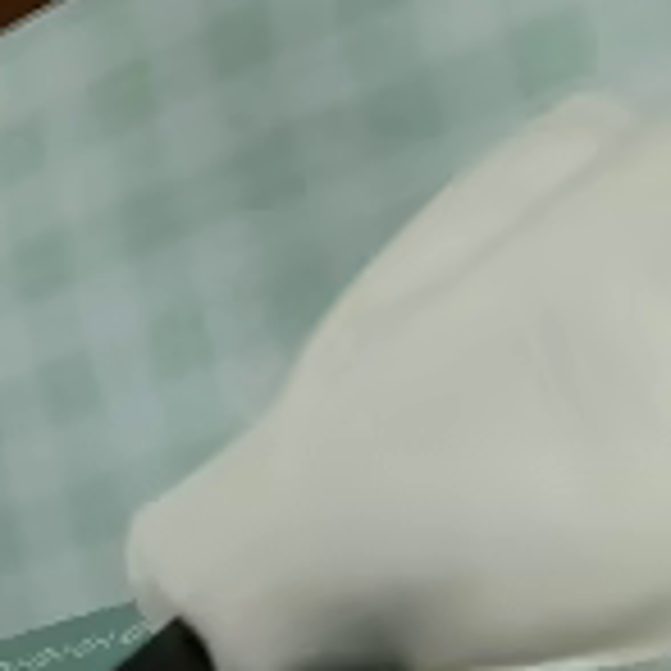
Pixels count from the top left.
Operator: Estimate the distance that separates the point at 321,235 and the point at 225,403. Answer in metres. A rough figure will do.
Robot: 0.11 m
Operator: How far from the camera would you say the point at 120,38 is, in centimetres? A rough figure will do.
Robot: 66 cm
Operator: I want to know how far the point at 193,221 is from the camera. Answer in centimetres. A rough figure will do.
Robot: 63 cm
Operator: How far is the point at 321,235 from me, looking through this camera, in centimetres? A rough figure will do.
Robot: 60 cm
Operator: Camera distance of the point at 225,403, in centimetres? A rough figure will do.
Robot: 61 cm
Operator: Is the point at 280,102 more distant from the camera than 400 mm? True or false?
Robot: true
